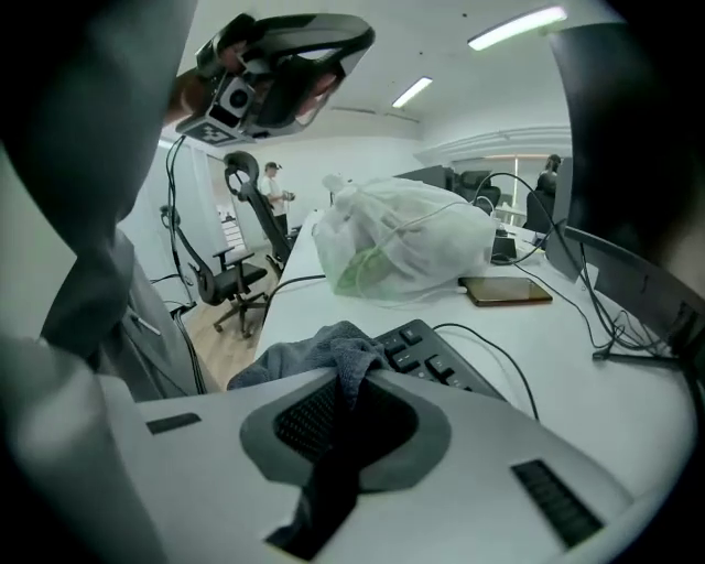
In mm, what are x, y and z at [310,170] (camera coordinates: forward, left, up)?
(3144, 903, 2447)

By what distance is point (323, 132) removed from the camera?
115.15 inches

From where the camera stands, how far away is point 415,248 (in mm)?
212

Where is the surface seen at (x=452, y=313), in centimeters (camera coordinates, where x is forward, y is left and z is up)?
(19.4, -13.0, -3.9)

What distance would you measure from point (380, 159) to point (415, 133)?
1.341 m

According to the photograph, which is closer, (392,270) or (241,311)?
(392,270)

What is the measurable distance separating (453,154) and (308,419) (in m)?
4.698

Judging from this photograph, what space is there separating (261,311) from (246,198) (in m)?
1.288

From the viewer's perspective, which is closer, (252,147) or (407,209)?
(407,209)

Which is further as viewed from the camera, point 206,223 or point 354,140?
point 354,140

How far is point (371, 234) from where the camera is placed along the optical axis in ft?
0.746

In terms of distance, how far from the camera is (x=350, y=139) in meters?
3.072

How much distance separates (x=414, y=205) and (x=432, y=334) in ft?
0.596

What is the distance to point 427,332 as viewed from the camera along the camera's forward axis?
5.45 inches

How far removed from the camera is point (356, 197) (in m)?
0.225

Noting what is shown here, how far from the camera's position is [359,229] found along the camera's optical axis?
0.231 metres

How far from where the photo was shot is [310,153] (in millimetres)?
3034
